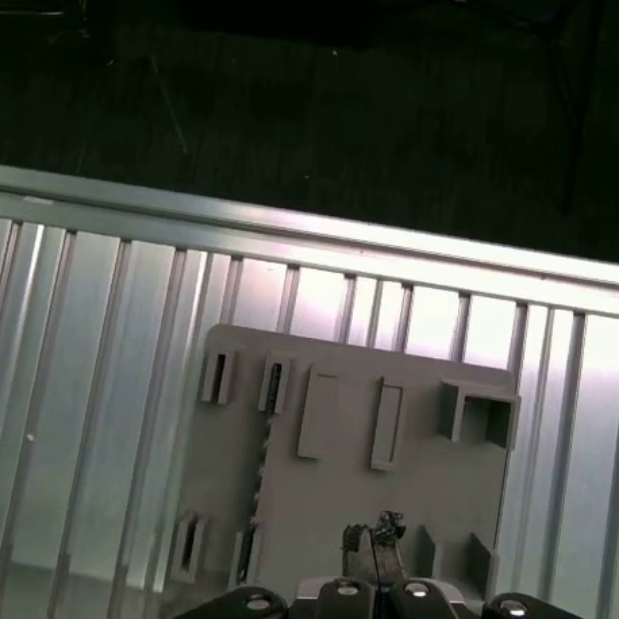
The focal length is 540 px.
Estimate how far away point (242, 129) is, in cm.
119.6
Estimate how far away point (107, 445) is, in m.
0.36
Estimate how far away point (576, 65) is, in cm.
115.4
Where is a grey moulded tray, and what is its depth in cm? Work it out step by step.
Position in the image: (315, 435)
Opposite edges: (185, 465), (498, 513)
Size in the image = sqrt((498 - 185)**2 + (513 - 465)**2) = 317 px
Real size ~ 20.8 cm
Depth = focal length * real size / size in the image = 540 * 20.8 / 317 = 35.4 cm
